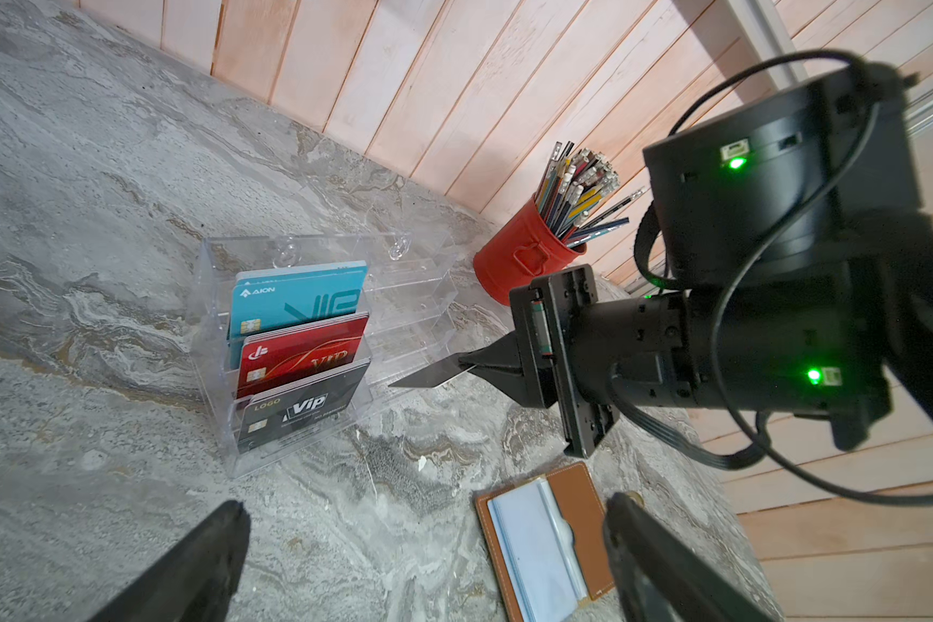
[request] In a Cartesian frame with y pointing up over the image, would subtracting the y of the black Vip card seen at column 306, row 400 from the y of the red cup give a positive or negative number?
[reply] positive
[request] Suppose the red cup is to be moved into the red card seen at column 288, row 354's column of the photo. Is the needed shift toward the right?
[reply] no
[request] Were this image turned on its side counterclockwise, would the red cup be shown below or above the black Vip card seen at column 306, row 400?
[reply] above
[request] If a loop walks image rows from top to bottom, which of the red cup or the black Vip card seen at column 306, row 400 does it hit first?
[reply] the red cup
